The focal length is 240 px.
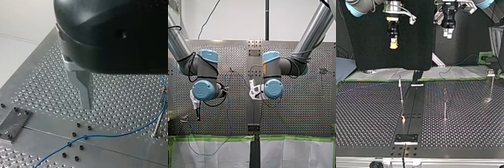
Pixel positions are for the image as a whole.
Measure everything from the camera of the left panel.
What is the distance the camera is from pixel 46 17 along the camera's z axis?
1.85m

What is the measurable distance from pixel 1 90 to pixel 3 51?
4.579 feet

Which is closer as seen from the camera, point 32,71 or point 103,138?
point 103,138

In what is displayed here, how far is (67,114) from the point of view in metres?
0.65

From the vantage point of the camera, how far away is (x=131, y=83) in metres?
0.73

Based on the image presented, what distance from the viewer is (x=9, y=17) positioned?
6.522ft

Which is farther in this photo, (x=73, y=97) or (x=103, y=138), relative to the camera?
(x=73, y=97)

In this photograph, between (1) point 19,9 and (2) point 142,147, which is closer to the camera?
(2) point 142,147

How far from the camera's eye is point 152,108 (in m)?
0.66

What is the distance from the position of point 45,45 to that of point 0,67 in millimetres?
1106

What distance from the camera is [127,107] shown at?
663 millimetres

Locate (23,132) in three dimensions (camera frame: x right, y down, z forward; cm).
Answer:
(-14.8, 11.9, 61.0)

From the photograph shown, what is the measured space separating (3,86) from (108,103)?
30.8 cm

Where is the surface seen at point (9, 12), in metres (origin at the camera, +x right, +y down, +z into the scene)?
(-0.562, -0.544, 1.954)

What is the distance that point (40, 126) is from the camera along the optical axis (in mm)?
622

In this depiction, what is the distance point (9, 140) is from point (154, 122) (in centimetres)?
36.4

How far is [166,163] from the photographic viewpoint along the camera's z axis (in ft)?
1.75
